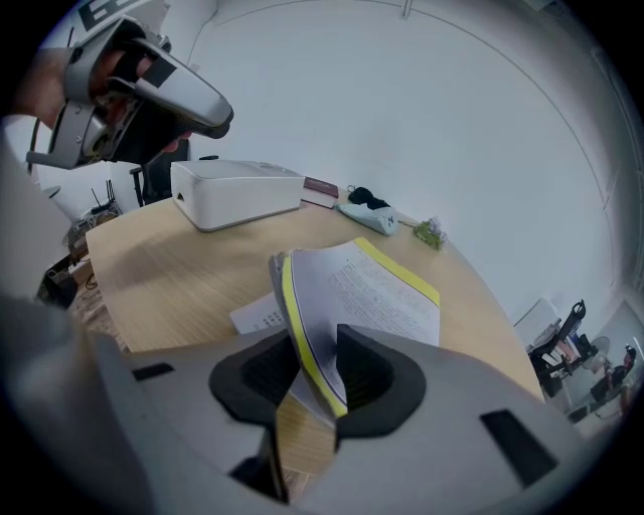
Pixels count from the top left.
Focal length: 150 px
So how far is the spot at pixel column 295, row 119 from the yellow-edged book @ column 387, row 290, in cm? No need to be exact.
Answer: I'd say 107 cm.
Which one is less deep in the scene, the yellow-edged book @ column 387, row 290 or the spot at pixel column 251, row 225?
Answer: the yellow-edged book @ column 387, row 290
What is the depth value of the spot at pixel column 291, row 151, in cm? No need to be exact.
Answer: 86 cm from the camera.
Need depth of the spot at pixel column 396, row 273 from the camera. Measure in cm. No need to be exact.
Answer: 23 cm or so.
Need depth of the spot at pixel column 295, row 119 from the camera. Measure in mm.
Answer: It's about 749 mm away.
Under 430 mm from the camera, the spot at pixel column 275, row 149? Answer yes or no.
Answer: No.
